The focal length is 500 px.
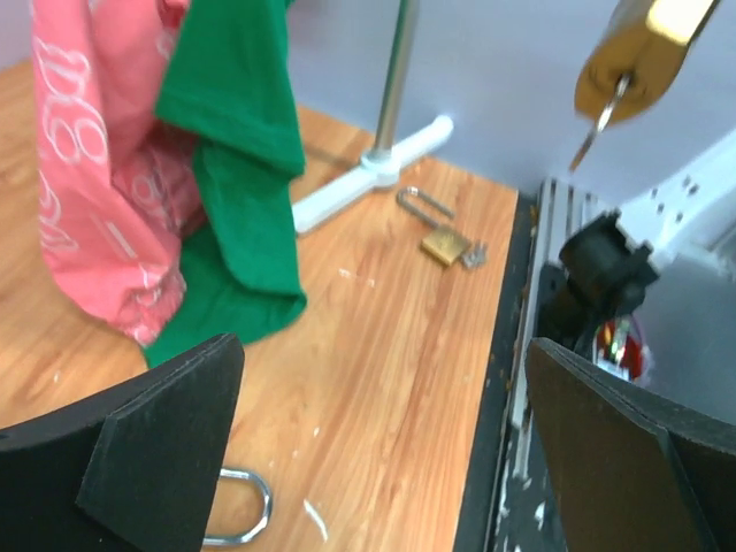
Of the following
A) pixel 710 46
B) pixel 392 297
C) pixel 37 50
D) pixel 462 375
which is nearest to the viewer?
pixel 37 50

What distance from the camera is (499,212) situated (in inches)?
27.83

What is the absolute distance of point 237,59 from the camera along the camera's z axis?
11.90 inches

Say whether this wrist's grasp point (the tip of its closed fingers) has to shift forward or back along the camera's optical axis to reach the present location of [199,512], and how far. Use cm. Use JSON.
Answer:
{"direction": "back", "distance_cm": 3.2}

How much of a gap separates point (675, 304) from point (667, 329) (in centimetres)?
5.8

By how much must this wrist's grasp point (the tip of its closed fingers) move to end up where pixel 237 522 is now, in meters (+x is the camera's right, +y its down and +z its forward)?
(-0.100, 0.163, 0.218)

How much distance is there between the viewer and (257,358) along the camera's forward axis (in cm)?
46.1

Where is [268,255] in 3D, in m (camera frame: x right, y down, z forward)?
(-0.102, -0.020, 0.513)

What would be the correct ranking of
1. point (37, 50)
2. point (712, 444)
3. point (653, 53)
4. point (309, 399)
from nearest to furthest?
point (712, 444)
point (653, 53)
point (37, 50)
point (309, 399)

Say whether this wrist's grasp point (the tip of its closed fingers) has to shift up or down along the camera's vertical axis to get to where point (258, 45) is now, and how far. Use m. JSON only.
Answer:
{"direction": "up", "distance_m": 0.157}

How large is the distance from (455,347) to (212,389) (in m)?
0.423

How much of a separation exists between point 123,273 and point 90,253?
0.028m

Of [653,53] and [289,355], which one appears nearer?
[653,53]

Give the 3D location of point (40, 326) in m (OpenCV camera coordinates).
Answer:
(-0.283, 0.043, 0.434)

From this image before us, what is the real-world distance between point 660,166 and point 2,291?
2.722ft

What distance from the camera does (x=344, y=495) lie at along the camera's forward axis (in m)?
0.398

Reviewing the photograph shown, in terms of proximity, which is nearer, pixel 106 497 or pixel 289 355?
pixel 106 497

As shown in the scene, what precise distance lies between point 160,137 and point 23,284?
189 millimetres

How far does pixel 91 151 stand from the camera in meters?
0.301

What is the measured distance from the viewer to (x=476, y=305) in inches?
22.56

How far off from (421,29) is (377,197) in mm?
259

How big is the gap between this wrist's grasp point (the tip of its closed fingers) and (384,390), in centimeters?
33.4

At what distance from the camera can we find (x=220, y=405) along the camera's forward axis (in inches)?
5.16

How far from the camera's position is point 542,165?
78.4 centimetres

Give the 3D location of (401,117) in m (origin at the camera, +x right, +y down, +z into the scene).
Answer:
(0.055, -0.256, 0.806)

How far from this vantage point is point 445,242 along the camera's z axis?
0.617m

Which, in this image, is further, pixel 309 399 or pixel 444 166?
pixel 444 166
